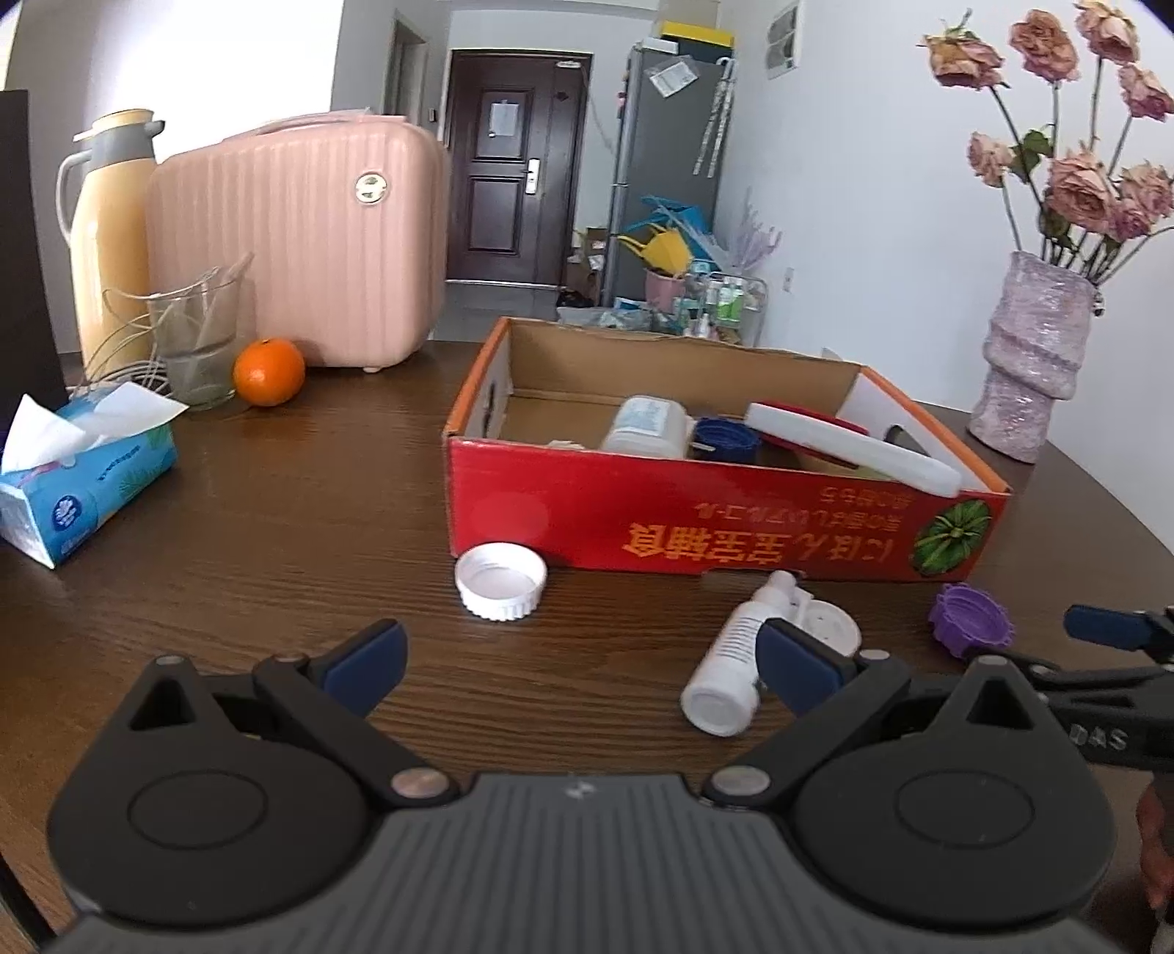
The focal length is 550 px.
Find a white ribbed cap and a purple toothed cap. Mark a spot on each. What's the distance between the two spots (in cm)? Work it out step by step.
White ribbed cap: pixel (501, 582), depth ≈ 24.9 cm
Purple toothed cap: pixel (971, 618), depth ≈ 23.8 cm
Offset across the image ≈ 25.1 cm
Depth offset = 24.9 - 23.8 = 1.1 cm
Total distance = √(offset across the image² + depth offset²) = √(25.1² + 1.1²) = 25.1 cm
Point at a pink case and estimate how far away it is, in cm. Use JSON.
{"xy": [309, 235], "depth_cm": 39.6}
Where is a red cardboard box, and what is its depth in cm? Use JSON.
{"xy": [734, 522], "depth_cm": 26.2}
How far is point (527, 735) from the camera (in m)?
0.193
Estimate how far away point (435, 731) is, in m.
0.189
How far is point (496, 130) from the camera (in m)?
3.830
